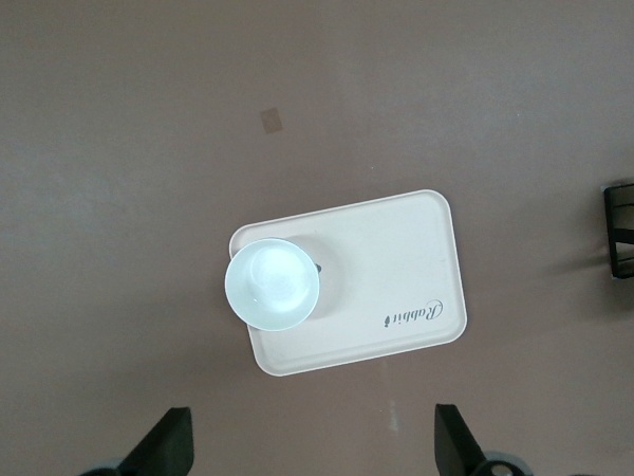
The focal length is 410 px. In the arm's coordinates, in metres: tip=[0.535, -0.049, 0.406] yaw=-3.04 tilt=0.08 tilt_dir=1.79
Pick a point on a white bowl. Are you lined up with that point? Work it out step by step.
White bowl: pixel (271, 275)
Spot straight below the gripper: (331, 254)
Gap right in the image ≈ -0.082 m
Gap up in the image ≈ -0.026 m
Image right, in the arm's axes = (cos(yaw), sin(yaw)) = (cos(-3.04), sin(-3.04)) = (-0.995, -0.101)
Image up, in the arm's axes = (-sin(yaw), cos(yaw)) = (0.101, -0.995)
Move = gap right * image right + gap up * image up = -0.082 * (-0.995, -0.101) + (-0.026) * (0.101, -0.995) = (0.079, 0.034) m
Goal = tip + move = (0.535, -0.049) + (0.079, 0.034) = (0.614, -0.015) m
Length of the move = sqrt(0.079^2 + 0.034^2) = 0.086 m
Lined up (within 0.02 m)? 0.086 >= 0.02, so no
